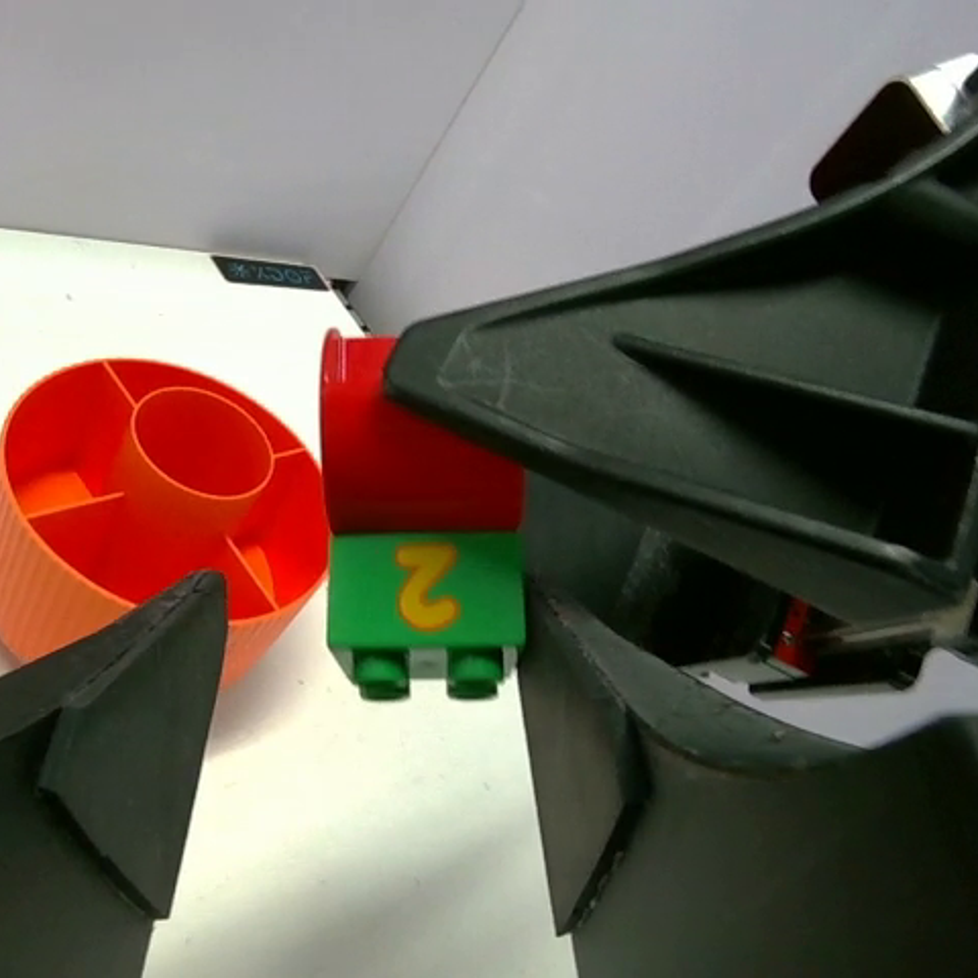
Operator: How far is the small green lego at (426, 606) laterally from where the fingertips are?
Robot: 10 mm right
